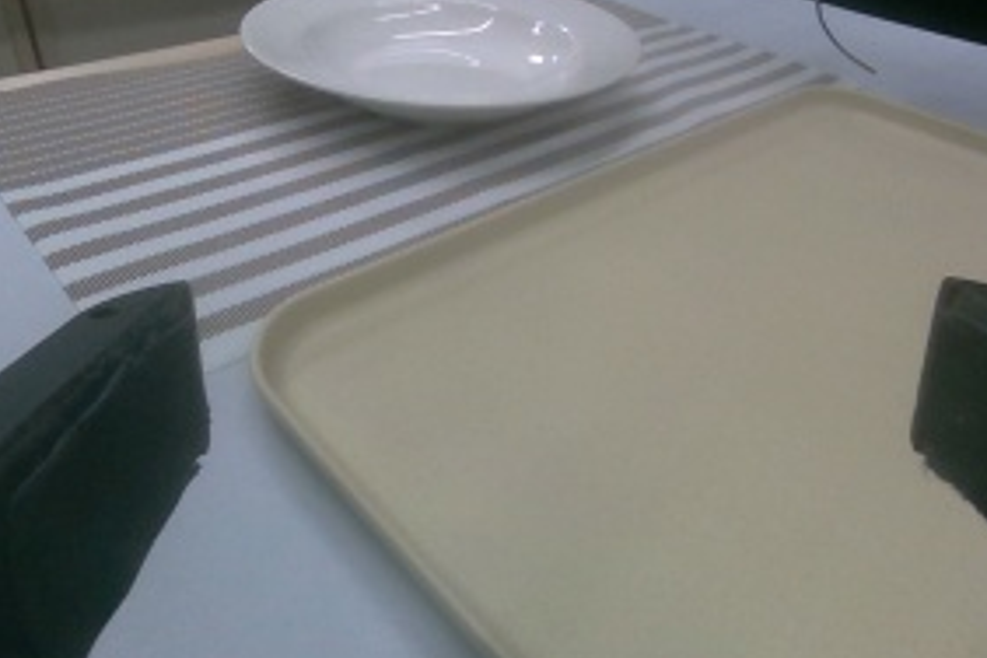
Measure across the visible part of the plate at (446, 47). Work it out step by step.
Actual size ≈ 20.4 cm
Edge pixels: (246, 47), (638, 47)
Size in the image = 638 − 246 = 392 px
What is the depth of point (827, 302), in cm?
28.1
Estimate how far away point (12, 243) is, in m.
0.286
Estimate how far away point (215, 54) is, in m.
0.451
